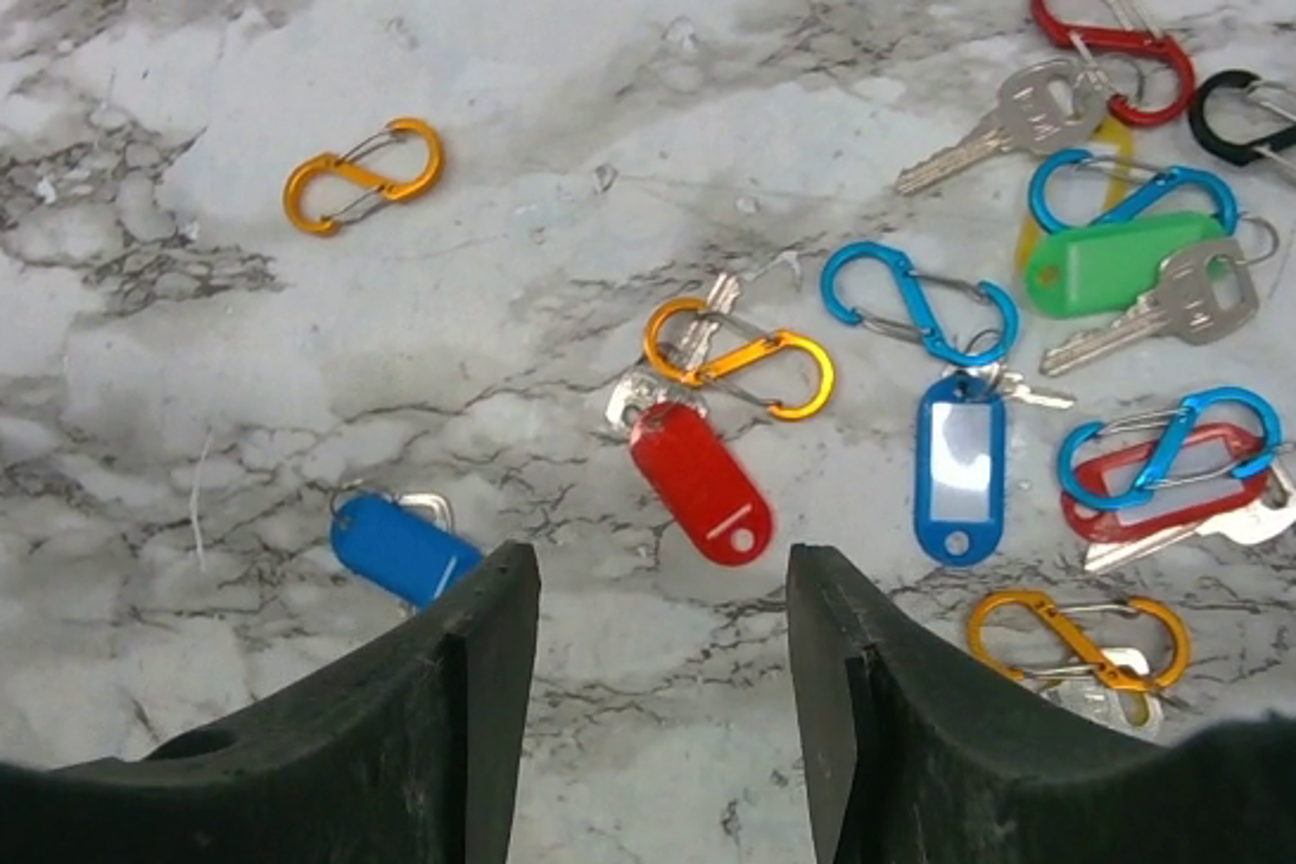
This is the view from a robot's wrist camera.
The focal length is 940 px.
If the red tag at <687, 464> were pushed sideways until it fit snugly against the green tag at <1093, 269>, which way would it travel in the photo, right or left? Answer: right
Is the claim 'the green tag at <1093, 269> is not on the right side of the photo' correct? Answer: no
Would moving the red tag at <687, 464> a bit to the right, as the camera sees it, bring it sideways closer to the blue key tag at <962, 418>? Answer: yes
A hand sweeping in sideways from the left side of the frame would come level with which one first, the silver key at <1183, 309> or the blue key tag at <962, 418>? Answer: the blue key tag
